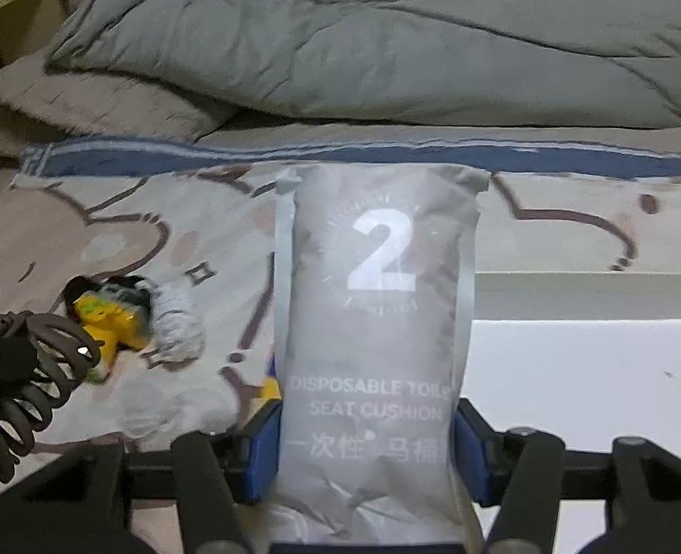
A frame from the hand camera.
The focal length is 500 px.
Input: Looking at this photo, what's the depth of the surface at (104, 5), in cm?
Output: 60.4 cm.
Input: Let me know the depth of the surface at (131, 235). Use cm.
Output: 55.2 cm.
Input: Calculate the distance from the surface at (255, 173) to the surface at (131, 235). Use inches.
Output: 6.5 in.
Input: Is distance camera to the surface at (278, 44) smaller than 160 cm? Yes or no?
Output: Yes.
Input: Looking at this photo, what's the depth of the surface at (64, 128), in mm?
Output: 659 mm.
